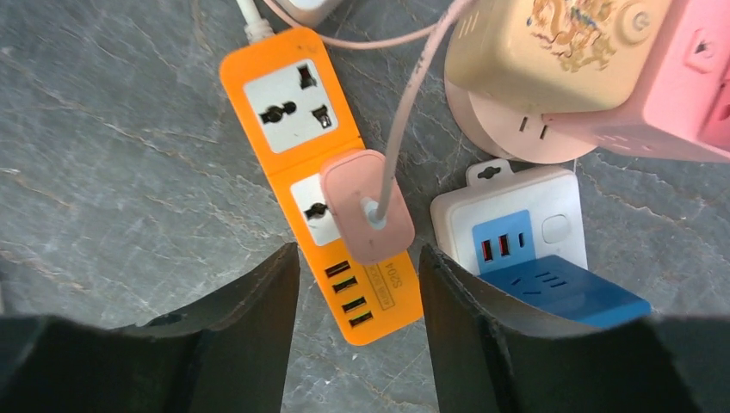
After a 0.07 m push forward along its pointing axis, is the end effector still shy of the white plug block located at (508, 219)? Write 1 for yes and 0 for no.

0

